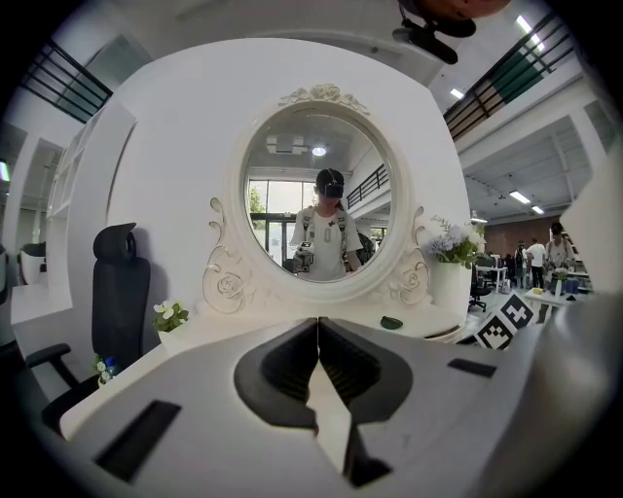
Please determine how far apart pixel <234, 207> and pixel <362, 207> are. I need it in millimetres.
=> 354 mm
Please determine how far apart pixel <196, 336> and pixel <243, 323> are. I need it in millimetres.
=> 120 mm
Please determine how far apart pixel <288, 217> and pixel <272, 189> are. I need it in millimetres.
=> 94 mm
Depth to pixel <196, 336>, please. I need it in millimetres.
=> 247 mm
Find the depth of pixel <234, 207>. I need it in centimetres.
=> 33.7 cm
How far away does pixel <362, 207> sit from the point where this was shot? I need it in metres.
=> 0.414 m
